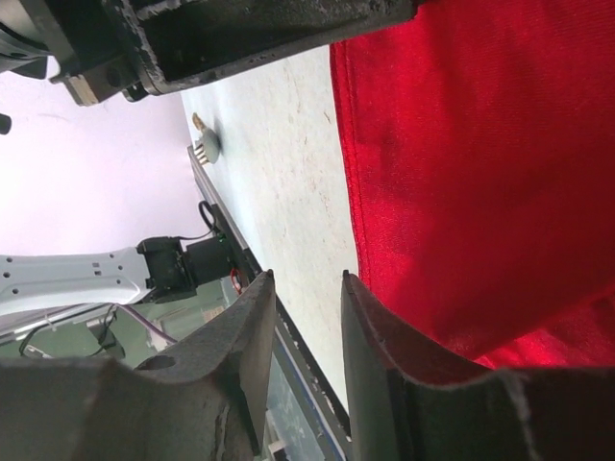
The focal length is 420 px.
How far is the point at (488, 169) from me, looking through this camera?
=> 11.0cm
How far is the point at (302, 271) from me, looking through this camera?
=> 33.1cm
How far is the point at (208, 133) from me, looking through this camera?
=> 47.3cm
How far is the point at (259, 376) from me, looking through this camera?
=> 9.6cm
How far is the point at (228, 347) from me, looking through this camera?
=> 8.1cm
How far is the point at (267, 258) from me, looking through this camera?
=> 43.7cm
What's the spatial distance between the point at (267, 258) and the point at (228, 347)?
=> 35.6cm
